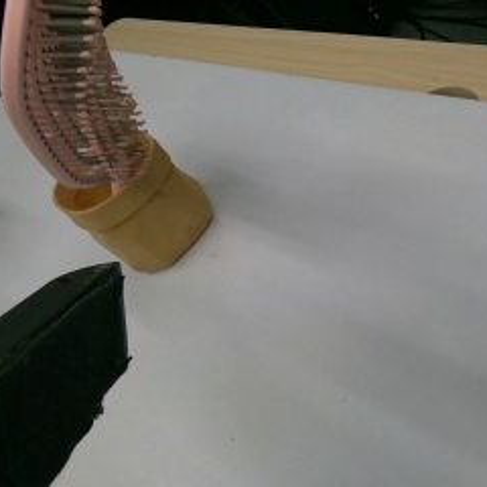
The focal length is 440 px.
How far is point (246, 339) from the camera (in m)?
0.28
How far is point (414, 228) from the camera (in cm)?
28.3
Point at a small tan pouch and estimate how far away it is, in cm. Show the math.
Location: (138, 214)
Edges: (97, 242), (173, 166)
Span in pixels = √((173 − 97)² + (242 − 166)²) = 107 px
Real span ≈ 7.2 cm
Distance = focal length × real span ÷ span in pixels = 440 × 7.2 ÷ 107 = 29.6 cm
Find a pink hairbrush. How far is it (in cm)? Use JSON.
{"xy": [67, 92], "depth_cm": 17.9}
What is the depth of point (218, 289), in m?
0.30
